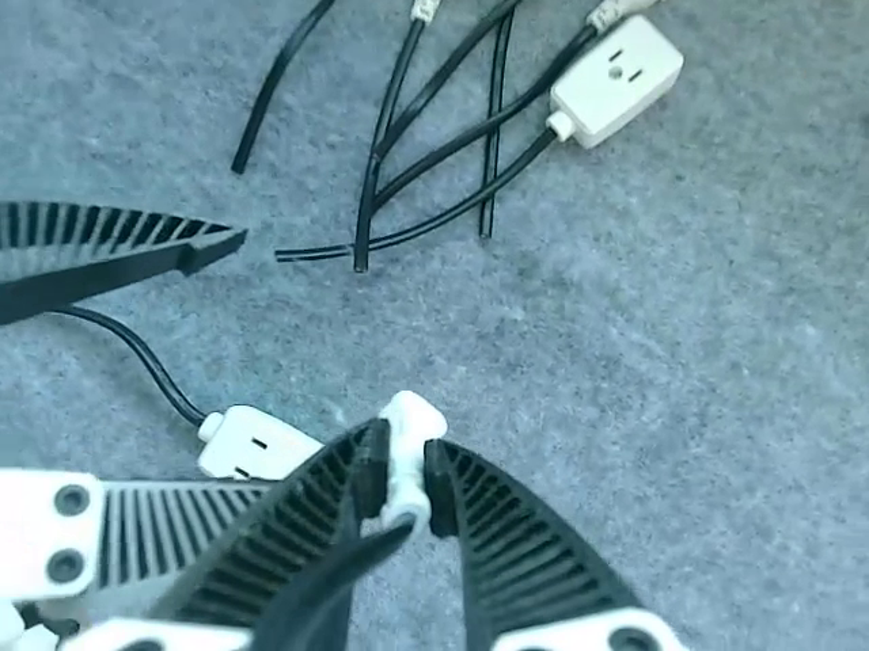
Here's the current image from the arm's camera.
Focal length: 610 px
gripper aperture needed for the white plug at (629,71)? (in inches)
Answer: 1.2 in.
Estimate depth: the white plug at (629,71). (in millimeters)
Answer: 228 mm.
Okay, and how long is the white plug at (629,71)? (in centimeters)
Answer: 5.1 cm.
